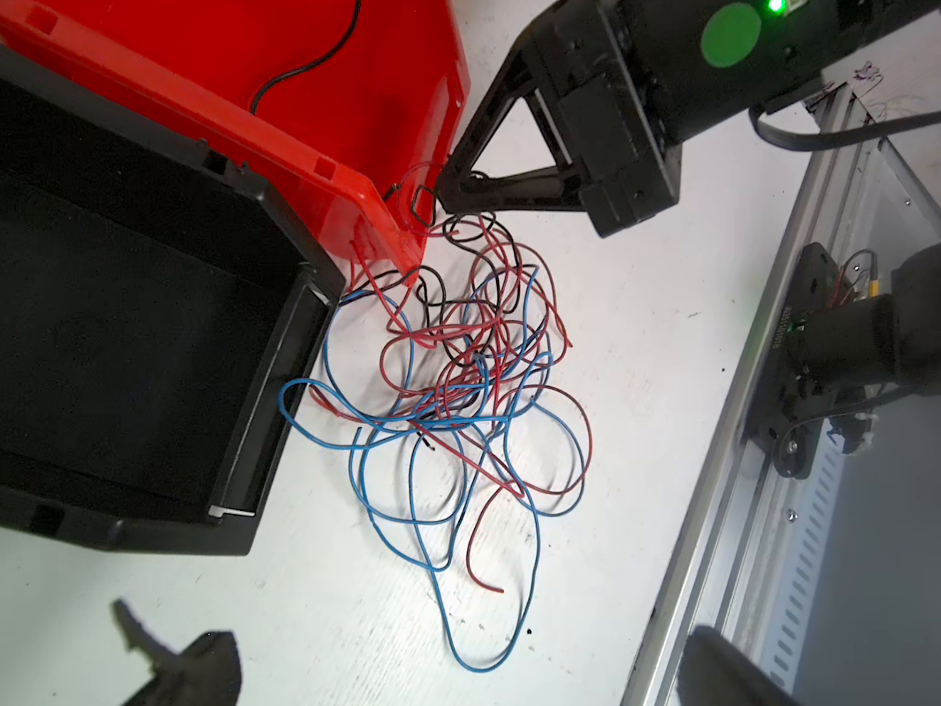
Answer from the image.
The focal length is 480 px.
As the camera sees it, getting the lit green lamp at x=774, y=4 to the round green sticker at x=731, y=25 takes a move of 0.01 meters to the left, 0.00 meters down and 0.01 meters forward.
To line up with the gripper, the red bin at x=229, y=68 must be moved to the right in this image.
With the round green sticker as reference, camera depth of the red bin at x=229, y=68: farther.
